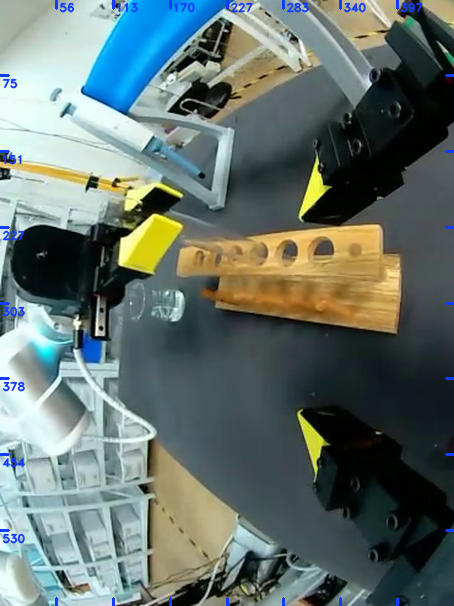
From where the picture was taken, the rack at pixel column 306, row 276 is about 0.181 m away.
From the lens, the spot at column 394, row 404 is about 0.183 m away.
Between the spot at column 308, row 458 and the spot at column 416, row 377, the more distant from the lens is the spot at column 308, row 458.
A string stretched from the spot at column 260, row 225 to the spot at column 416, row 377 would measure 0.261 m.
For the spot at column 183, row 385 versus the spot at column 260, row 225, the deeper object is the spot at column 183, row 385.
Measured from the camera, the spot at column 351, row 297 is 0.218 m away.
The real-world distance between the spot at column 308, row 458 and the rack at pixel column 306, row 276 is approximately 0.199 m.
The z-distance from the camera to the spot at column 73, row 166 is 1.815 m.
